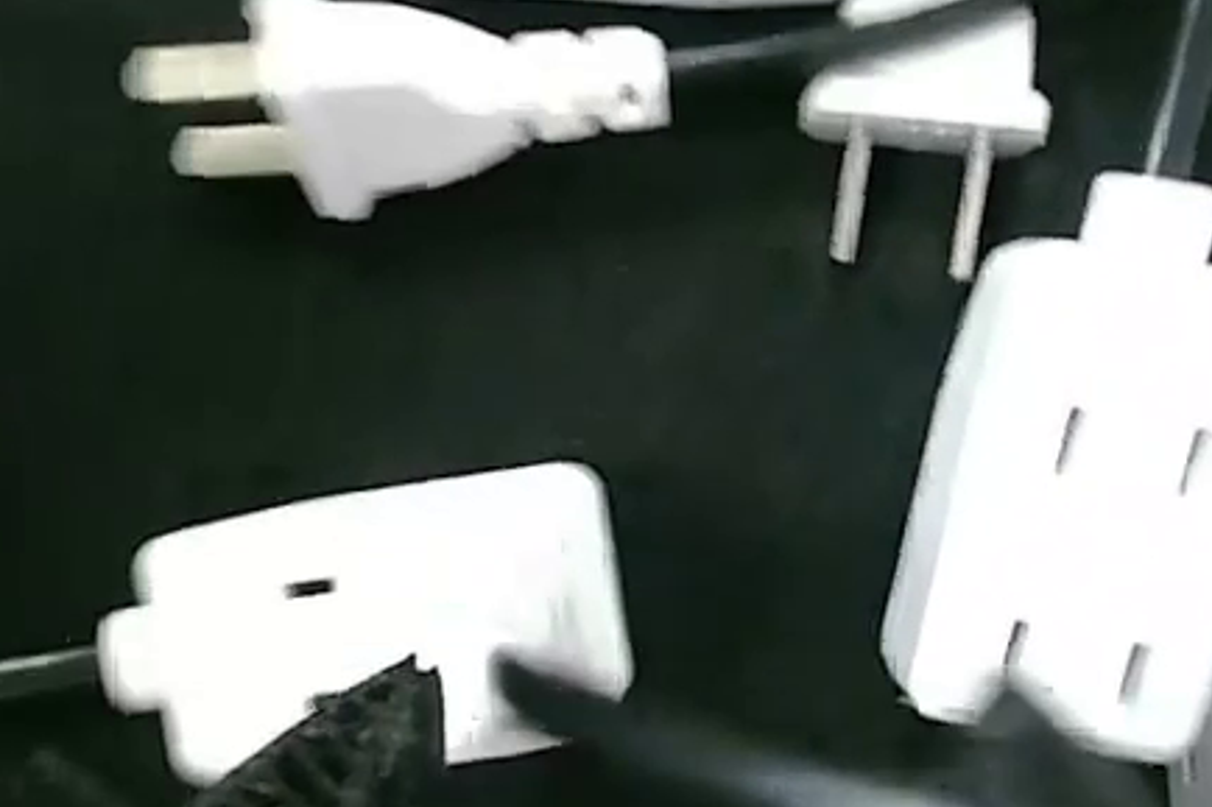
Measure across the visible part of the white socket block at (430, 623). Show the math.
True span: about 5.8 cm
Endpoints: (101, 670), (621, 596)
Span in the image = sqrt((621 - 101)^2 + (670 - 596)^2) = 525 px
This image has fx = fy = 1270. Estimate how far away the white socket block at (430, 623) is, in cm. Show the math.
Distance from the camera = focal length * true span / span in the image = 1270 * 5.8 / 525 = 14.0 cm
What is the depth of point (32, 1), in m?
0.145
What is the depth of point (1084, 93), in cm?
13.9
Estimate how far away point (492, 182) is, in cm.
14.4
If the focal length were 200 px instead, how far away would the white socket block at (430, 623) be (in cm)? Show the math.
Distance from the camera = focal length * true span / span in the image = 200 * 5.8 / 525 = 2.2 cm
